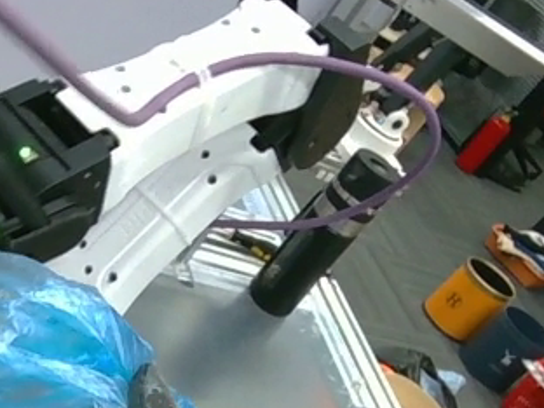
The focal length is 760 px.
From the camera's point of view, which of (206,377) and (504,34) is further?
(504,34)

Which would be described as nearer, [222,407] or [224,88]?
[224,88]

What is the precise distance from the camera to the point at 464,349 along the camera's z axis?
10.093ft

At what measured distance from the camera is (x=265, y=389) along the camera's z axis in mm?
870

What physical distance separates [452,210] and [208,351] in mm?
3623

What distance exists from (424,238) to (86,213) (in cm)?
354.5

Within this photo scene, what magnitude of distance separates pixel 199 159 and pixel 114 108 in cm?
15.1

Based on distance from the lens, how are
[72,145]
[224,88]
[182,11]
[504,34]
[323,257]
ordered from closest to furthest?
[72,145] → [224,88] → [182,11] → [323,257] → [504,34]

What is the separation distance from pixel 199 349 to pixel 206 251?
0.195 meters

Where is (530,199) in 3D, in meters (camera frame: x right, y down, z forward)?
(1.640, -0.009, 5.296)

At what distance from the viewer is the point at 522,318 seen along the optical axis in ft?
10.107

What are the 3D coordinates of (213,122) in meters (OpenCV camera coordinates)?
(-0.037, -0.048, 0.463)

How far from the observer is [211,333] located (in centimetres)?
89.0

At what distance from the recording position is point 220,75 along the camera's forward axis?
1.485 feet

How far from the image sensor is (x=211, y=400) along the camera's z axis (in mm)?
799

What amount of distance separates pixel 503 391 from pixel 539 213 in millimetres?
2438

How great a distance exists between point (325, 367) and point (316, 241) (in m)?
0.166

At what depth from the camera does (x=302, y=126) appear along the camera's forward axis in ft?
1.772

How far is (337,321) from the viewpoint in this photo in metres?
1.086

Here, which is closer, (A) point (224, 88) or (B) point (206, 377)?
(A) point (224, 88)

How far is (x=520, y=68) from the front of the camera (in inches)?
43.58

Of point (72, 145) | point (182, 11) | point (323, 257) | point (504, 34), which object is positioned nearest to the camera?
point (72, 145)

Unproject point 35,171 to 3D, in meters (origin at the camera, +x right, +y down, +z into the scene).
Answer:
(-0.113, -0.016, 0.351)
